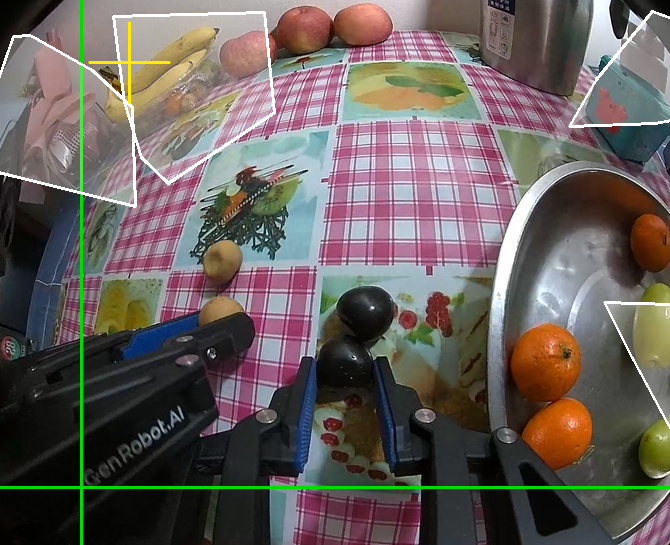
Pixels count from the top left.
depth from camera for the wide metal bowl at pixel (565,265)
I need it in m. 0.117
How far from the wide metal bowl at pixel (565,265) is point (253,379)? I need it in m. 0.192
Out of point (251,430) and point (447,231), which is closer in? point (251,430)
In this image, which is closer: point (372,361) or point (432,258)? point (372,361)
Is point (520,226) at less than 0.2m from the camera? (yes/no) yes
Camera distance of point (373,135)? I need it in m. 0.184
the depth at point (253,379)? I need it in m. 0.138
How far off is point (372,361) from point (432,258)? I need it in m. 0.063
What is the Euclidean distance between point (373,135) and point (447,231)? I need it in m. 0.095
